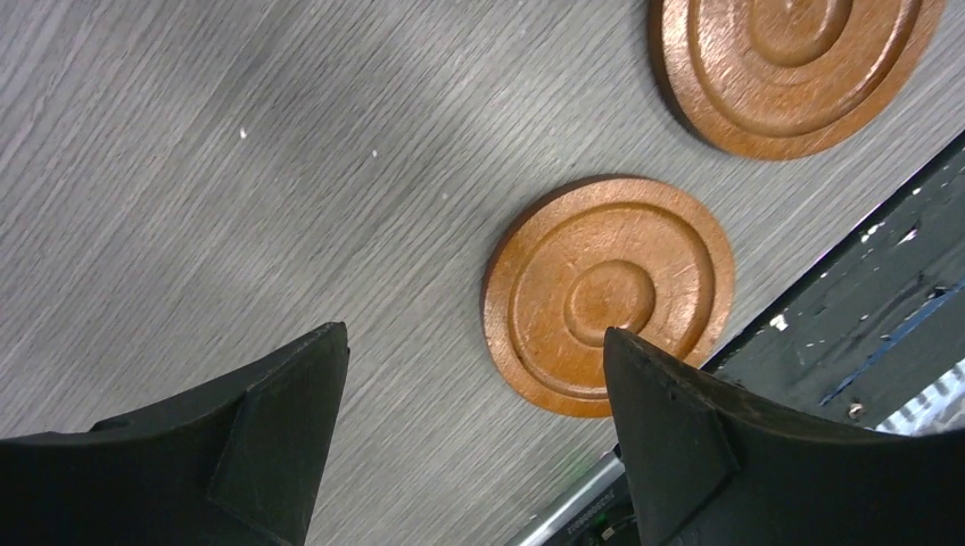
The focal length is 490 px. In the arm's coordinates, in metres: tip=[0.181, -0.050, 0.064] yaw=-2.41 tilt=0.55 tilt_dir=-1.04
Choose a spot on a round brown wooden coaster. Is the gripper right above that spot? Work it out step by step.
Round brown wooden coaster: at (611, 256)
Where the gripper would land: (459, 274)
Gap right in the picture: about 0.062 m
Gap up in the picture: about 0.008 m
Picture right, in the arm's axes = (cos(yaw), sin(yaw)) = (cos(-2.41), sin(-2.41)) = (-0.744, -0.668)
Picture up, in the arm's axes = (-sin(yaw), cos(yaw)) = (0.668, -0.744)
Move = gap right * picture right + gap up * picture up = 0.062 * (-0.744, -0.668) + 0.008 * (0.668, -0.744) = (-0.041, -0.047) m
New position = tip + move = (0.181, -0.050) + (-0.041, -0.047) = (0.140, -0.097) m
Distance to move = sqrt((-0.041)^2 + (-0.047)^2) = 0.062 m
Lined up (within 0.02 m)? 0.062 >= 0.02, so no
